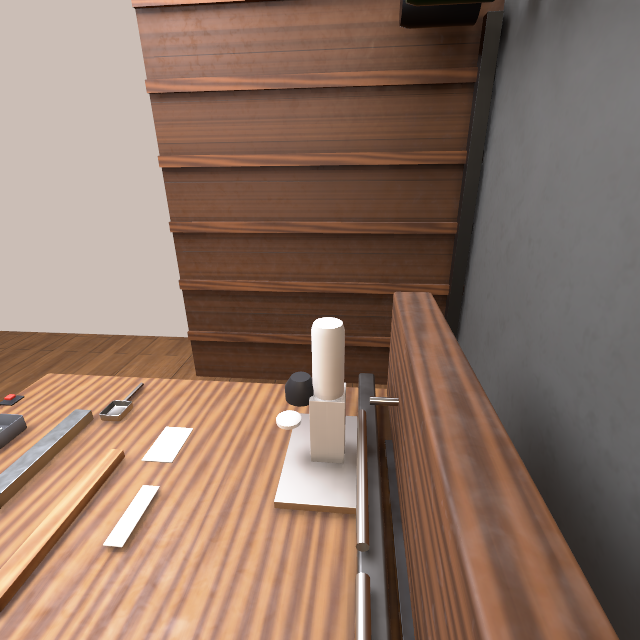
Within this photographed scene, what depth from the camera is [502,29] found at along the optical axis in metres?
1.68

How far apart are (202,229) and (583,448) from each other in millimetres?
2045

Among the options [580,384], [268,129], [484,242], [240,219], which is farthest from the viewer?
[240,219]

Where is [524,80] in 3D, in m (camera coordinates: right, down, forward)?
(0.796, -0.933, 1.436)

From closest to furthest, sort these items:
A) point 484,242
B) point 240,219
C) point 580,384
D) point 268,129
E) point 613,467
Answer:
1. point 613,467
2. point 580,384
3. point 484,242
4. point 268,129
5. point 240,219

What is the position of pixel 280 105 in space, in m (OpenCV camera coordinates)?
(-0.205, -1.113, 1.914)

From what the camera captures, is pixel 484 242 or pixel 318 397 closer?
pixel 318 397

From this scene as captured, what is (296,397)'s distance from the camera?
3.374ft

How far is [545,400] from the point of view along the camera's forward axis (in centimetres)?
121.0

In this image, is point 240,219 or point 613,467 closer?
point 613,467

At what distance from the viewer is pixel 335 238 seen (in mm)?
2153

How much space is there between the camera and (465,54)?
5.748ft

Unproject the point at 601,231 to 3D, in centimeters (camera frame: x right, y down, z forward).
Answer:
(72.9, -22.9, 95.5)

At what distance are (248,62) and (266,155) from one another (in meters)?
0.43

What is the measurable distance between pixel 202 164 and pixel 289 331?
110.6 cm

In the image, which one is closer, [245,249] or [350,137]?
[350,137]

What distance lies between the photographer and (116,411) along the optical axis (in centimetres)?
138.3

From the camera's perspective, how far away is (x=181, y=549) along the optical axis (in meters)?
0.89

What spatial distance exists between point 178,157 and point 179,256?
0.57 metres

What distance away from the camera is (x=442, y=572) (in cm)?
49.9

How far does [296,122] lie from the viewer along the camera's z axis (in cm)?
193.7

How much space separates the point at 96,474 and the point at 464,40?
2301 mm

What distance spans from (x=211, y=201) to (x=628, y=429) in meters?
2.09
